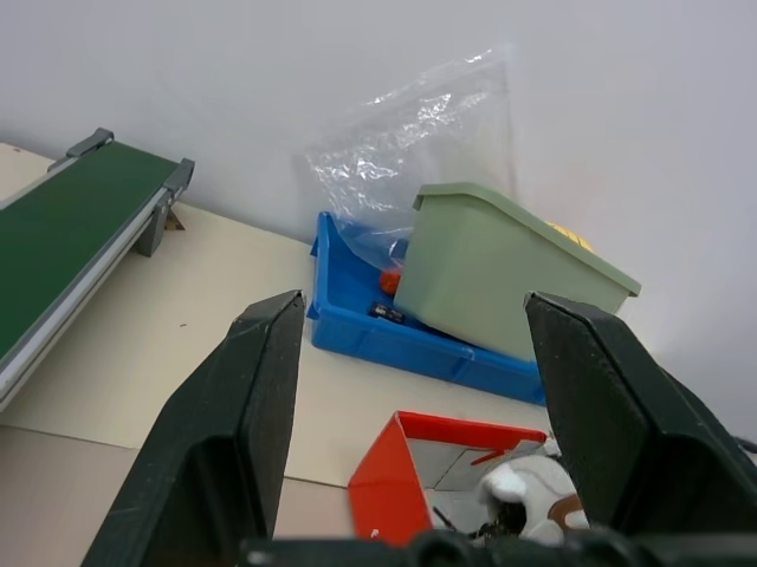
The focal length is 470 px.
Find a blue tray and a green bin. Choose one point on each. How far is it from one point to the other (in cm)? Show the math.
Blue tray: at (385, 336), depth ≈ 48.4 cm
Green bin: at (479, 251), depth ≈ 49.1 cm
Offset in the image plane ≈ 13.4 cm
Depth offset = 49.1 − 48.4 = 0.7 cm
Total distance = √(offset in the image plane² + depth offset²) = √(13.4² + 0.7²) = 13.4 cm
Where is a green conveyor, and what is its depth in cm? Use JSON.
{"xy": [43, 272], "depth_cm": 32.9}
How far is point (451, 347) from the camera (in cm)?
49.6
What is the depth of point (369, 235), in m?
0.609
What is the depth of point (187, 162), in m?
0.578
